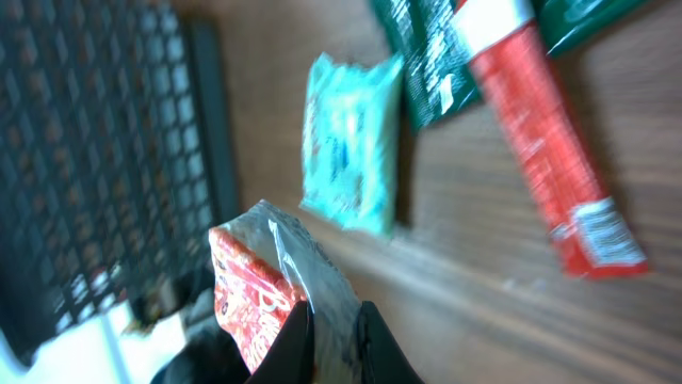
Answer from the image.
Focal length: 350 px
In a mirror-image copy of the picture, is the green pouch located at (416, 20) farther right than the barcode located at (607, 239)?
[1] yes
[2] no
[1] yes
Someone behind the camera is looking at the green pouch. Which way should they turn their head to see the barcode, right or left?
[1] left
[2] right
[2] right
If the items were numbered upward starting from the bottom of the picture, which of the barcode or the green pouch gets the larger number?
[1] the green pouch
[2] the barcode
[1] the green pouch
